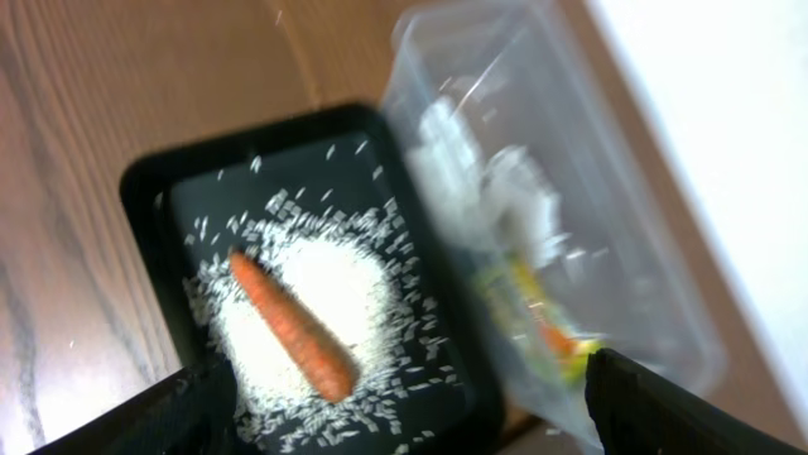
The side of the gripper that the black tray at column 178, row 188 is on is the left.
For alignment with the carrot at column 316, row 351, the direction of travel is left.
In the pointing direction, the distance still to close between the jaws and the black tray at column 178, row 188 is 20.7 centimeters.
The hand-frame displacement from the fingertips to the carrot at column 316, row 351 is 6.2 centimeters left, 12.7 centimeters down and 14.3 centimeters forward.
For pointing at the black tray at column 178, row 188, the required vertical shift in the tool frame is down.
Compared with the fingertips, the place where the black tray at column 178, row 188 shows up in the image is higher.
